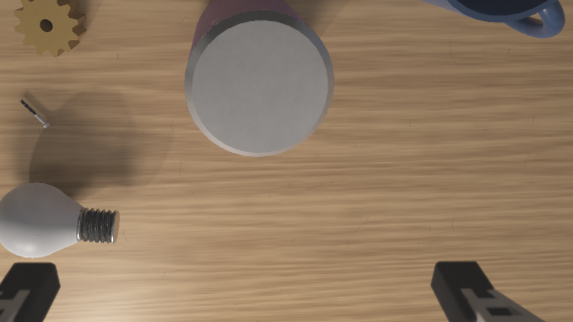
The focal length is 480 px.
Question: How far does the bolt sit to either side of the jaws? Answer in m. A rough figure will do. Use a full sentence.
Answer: The lateral offset of the bolt from the gripper fingertips is 0.15 m left.

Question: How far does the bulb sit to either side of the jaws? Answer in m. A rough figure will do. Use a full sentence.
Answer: The lateral offset of the bulb from the gripper fingertips is 0.14 m left.

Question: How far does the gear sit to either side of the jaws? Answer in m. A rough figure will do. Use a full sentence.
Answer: The lateral offset of the gear from the gripper fingertips is 0.13 m left.

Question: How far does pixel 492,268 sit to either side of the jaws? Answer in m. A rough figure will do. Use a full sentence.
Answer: The lateral offset of pixel 492,268 from the gripper fingertips is 0.22 m right.

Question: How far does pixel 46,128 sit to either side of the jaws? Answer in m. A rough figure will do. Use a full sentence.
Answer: The lateral offset of pixel 46,128 from the gripper fingertips is 0.15 m left.

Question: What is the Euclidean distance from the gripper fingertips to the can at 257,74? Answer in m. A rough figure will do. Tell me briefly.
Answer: Distance from the fingertips to the can at 257,74: 0.13 m.

